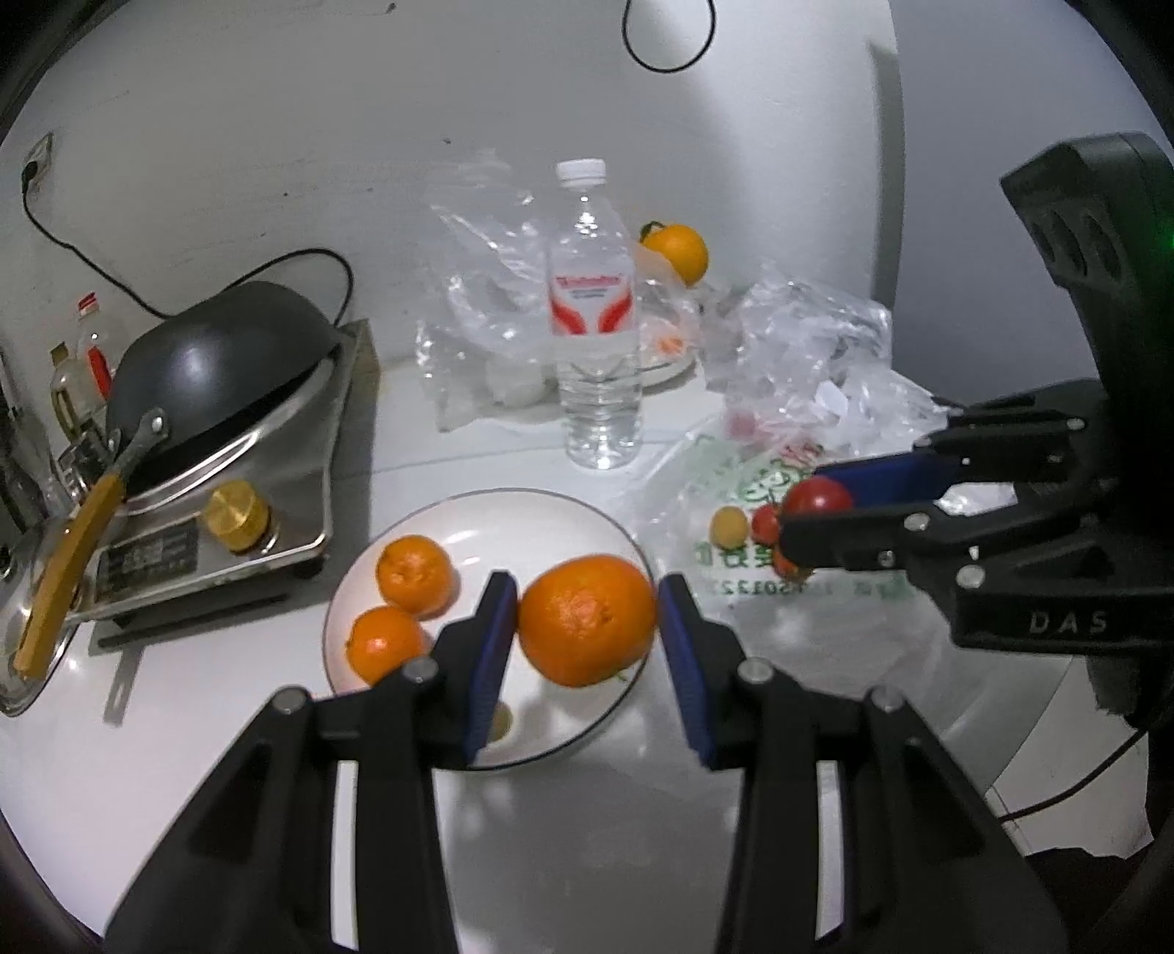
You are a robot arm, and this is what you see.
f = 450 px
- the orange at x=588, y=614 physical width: 3.9 cm
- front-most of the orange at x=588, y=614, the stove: The orange
